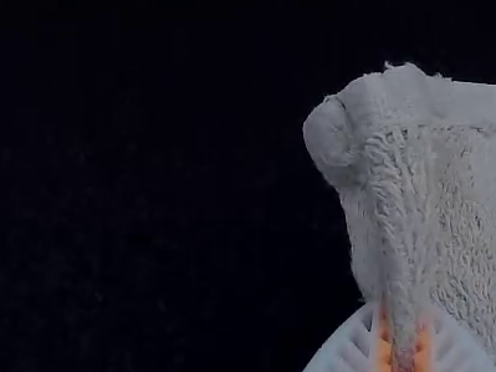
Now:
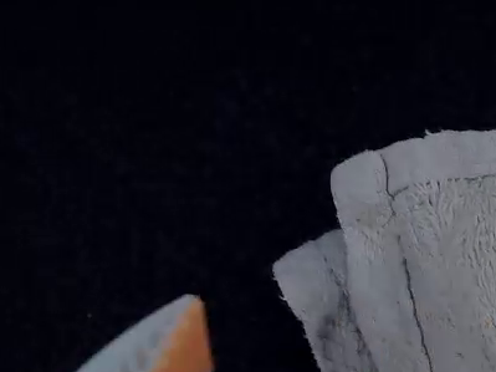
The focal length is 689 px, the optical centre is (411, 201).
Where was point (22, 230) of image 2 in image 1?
out of view
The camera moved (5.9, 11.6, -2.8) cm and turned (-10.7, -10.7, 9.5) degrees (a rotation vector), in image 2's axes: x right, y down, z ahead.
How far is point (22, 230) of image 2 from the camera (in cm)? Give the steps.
Same point in image 1: out of view, so can't triangulate
Depth by eye ≈ 18.0 cm
